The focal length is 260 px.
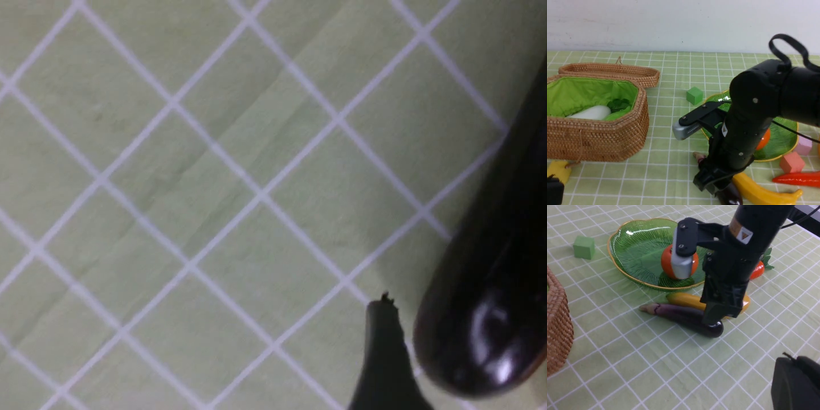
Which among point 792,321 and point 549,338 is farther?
point 792,321

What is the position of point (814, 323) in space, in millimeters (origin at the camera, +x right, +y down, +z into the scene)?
(311, 37, 602)

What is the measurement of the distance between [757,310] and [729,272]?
27.8 centimetres

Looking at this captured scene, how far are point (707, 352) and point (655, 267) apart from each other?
10.14 inches

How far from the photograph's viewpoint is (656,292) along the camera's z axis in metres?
0.574

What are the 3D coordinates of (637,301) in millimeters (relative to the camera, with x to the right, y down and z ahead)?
(-97, -13, 547)

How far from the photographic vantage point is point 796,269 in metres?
0.743

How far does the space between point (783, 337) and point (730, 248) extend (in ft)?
1.030

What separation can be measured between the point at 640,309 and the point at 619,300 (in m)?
0.049

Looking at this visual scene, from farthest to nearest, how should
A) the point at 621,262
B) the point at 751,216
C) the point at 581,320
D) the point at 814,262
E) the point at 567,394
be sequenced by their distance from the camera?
the point at 814,262, the point at 621,262, the point at 581,320, the point at 567,394, the point at 751,216

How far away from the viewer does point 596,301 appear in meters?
0.526

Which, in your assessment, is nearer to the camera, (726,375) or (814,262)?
(726,375)

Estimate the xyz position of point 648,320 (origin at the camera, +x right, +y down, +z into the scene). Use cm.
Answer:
(-7.0, 2.5, 51.7)

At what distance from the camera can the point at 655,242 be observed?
0.675 m

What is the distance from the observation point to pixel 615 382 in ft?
1.371

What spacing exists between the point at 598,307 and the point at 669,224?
30.5 centimetres

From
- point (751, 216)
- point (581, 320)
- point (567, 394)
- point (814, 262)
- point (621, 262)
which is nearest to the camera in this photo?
point (751, 216)

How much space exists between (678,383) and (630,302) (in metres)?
0.203

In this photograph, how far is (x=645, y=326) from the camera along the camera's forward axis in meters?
0.505

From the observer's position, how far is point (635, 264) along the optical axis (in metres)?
0.625

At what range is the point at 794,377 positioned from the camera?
95 millimetres

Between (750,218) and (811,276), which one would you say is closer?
(750,218)

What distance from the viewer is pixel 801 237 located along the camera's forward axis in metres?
0.888
